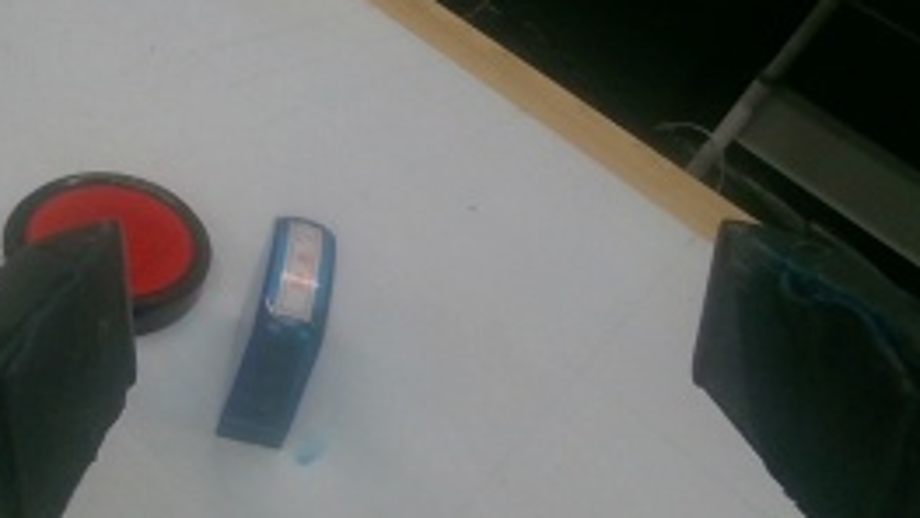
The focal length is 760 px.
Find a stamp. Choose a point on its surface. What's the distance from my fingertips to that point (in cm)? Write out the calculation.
Where the fingertips would meet: pixel (415, 285), depth: about 11.2 cm
Stamp: pixel (278, 327), depth: about 20.5 cm
Ahead = object depth - fingertip depth = 20.5 - 11.2 = 9.3 cm
Right of the fingertips: about -3.0 cm
Down from the fingertips: about 1.7 cm
Total distance = sqrt(ahead^2 + right^2 + down^2) = sqrt(9.3^2 + (-3.0)^2 + 1.7^2) = 9.9 cm
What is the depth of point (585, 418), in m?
0.289
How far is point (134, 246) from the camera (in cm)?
26.3
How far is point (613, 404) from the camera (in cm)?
29.9
